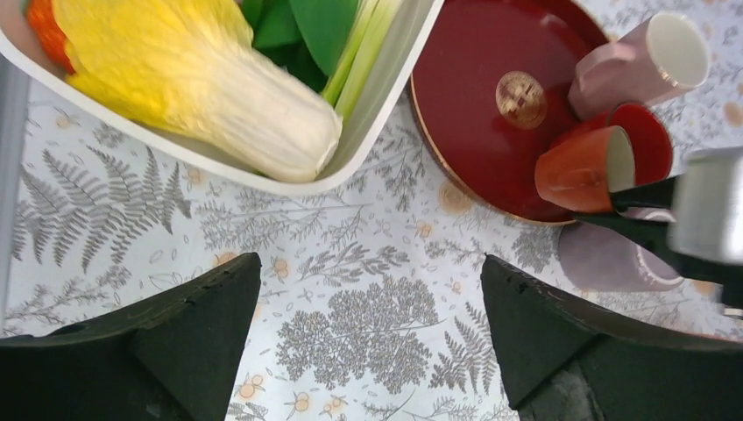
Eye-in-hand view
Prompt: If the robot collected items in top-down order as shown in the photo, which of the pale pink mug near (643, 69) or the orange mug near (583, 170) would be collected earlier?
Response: the pale pink mug

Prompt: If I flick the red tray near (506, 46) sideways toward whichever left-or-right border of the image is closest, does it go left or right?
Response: right

